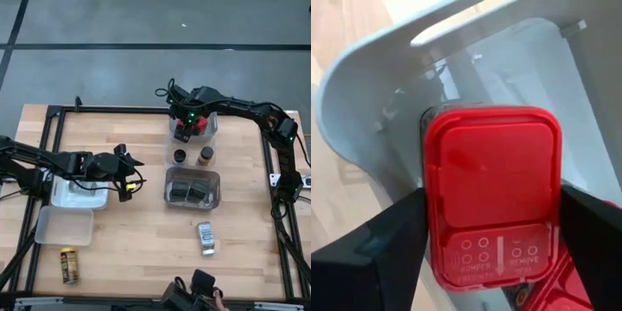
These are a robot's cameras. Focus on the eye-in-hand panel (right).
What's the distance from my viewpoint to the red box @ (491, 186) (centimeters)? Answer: 9.1 cm.
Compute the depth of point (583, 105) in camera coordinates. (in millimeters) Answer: 181 mm.
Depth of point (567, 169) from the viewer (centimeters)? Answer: 18.8 cm.
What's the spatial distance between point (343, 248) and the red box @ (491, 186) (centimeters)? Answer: 4.7 cm.
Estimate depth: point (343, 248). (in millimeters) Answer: 61 mm.
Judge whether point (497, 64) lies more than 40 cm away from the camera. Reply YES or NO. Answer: NO.
